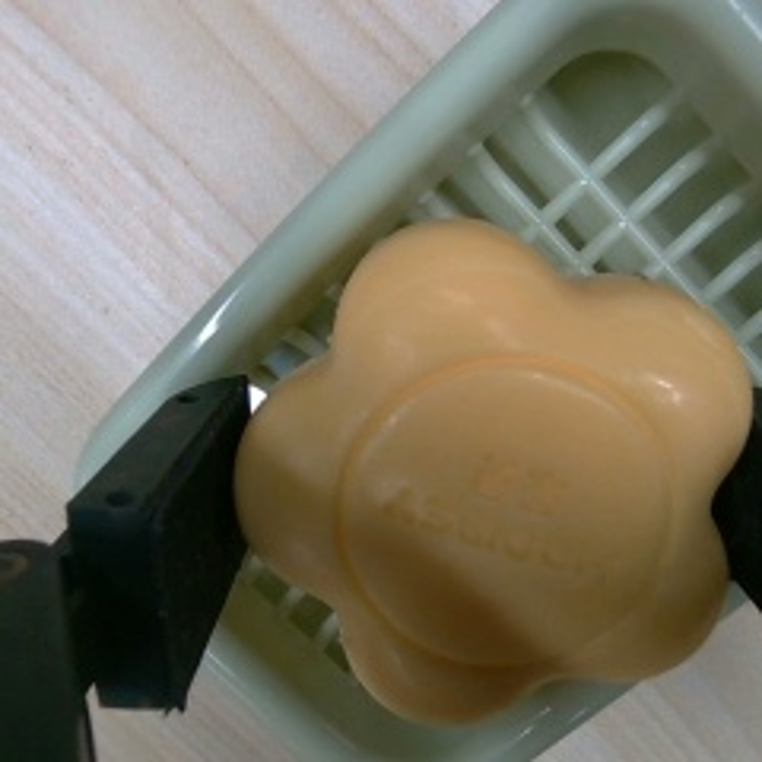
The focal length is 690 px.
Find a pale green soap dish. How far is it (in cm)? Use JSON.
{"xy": [623, 125], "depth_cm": 10.6}
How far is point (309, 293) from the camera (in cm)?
10.4
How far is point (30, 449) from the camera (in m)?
0.138
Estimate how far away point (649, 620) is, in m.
0.079
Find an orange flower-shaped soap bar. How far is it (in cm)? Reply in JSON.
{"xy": [487, 458], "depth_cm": 7.3}
